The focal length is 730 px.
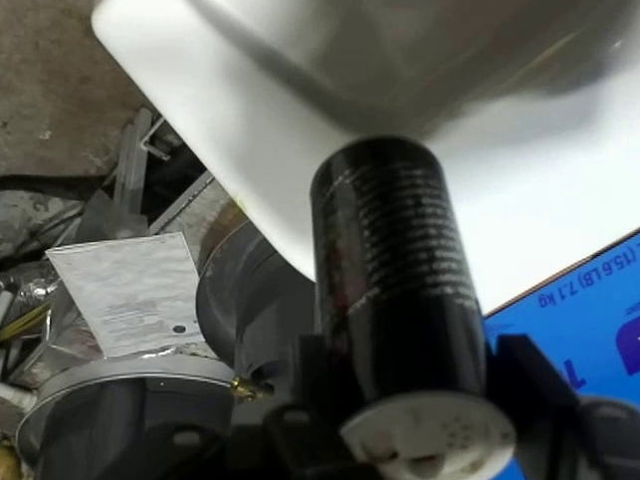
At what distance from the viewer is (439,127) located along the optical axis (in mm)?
345

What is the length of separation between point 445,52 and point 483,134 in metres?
0.042

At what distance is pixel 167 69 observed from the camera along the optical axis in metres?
0.383

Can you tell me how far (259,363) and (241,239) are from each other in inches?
8.74

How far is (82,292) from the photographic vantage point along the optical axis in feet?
3.883

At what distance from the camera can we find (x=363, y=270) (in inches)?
6.66

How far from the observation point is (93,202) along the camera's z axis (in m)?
1.233

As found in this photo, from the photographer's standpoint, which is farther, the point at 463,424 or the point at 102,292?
the point at 102,292

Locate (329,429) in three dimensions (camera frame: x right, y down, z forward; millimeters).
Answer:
(2, 32, 120)

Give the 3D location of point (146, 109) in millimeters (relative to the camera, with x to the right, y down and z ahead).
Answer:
(-341, -256, 1436)

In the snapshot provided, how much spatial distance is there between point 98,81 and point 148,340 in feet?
1.653

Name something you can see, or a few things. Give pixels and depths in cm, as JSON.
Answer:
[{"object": "black container", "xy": [399, 265], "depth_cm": 16.6}]

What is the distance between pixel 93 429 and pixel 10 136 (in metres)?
0.616

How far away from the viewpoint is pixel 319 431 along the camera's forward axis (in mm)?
119

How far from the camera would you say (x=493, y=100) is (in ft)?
1.099

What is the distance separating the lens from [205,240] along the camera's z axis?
1114 millimetres

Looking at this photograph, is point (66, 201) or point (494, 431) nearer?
point (494, 431)

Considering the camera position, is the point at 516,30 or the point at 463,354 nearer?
the point at 463,354
